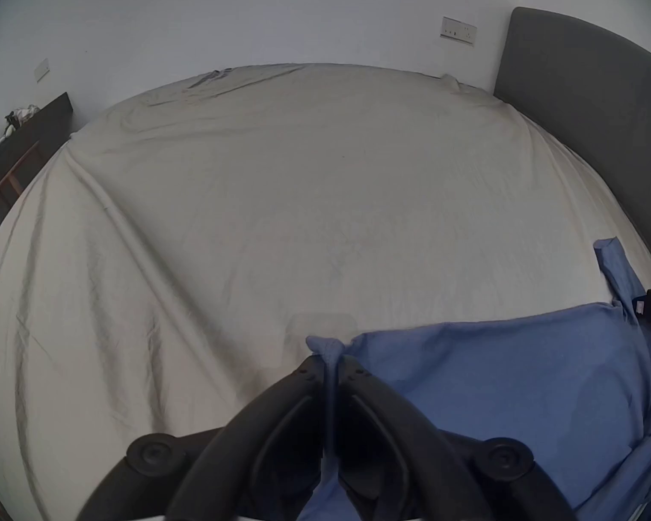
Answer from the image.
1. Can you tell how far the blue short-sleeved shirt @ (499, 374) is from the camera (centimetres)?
Roughly 14.4 centimetres.
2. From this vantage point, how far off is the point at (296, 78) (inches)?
Its depth is about 24.5 inches.
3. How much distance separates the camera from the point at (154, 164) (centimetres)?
Close to 32.3 centimetres.
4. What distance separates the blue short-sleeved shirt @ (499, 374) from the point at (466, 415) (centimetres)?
About 4.5 centimetres apart.
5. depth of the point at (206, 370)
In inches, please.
It's about 6.0 inches away.
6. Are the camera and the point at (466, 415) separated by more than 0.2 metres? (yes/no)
No
